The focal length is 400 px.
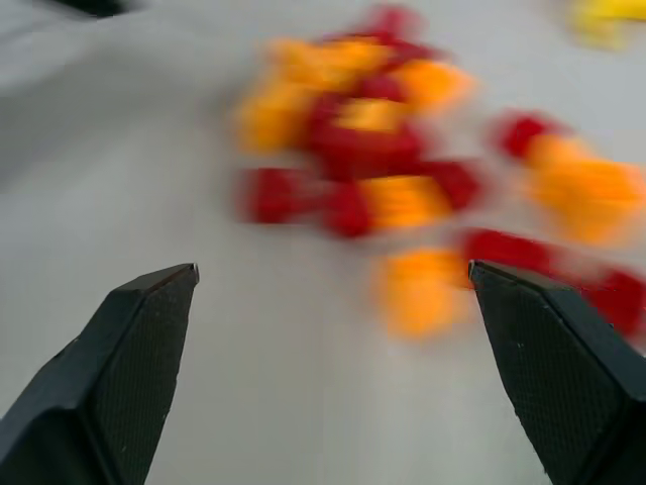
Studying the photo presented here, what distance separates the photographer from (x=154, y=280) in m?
0.083

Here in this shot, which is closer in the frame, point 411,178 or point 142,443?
point 142,443

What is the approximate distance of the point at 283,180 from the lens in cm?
22.2

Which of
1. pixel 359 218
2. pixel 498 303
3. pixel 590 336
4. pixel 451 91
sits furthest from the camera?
pixel 451 91

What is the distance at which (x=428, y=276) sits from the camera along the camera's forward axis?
190mm

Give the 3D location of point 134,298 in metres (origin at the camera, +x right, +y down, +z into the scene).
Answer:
(-0.033, 0.010, 0.072)

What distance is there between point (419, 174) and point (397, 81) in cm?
7.8

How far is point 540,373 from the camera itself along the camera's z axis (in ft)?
0.239

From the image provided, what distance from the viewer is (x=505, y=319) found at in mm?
86

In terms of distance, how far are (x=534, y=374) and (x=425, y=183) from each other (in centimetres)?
16.2

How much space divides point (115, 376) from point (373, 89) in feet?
0.782

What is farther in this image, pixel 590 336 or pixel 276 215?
pixel 276 215

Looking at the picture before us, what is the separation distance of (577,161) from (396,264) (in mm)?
125

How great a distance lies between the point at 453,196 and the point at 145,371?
7.59 inches

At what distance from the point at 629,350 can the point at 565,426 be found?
0.017 meters

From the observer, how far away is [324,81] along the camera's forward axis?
9.97 inches

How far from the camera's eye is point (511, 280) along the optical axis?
0.274 ft

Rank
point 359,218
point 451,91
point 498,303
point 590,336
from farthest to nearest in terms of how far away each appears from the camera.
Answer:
point 451,91 > point 359,218 > point 498,303 > point 590,336

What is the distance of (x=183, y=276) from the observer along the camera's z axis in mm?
95

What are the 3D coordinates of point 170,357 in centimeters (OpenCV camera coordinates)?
(-3.1, 2.4, 8.4)

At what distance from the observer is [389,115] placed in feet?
0.768

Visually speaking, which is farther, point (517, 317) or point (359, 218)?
point (359, 218)

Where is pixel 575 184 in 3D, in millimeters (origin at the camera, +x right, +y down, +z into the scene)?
(138, -31, 211)
